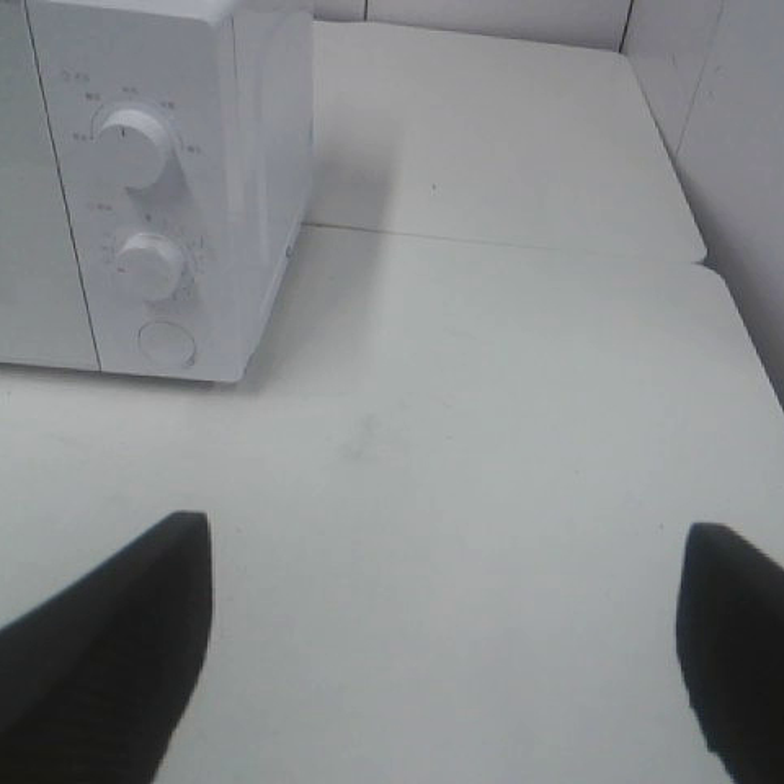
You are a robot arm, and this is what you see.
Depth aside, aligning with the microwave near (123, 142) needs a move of 0.164 meters to the left and 0.027 meters up.
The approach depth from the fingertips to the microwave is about 0.339 meters.
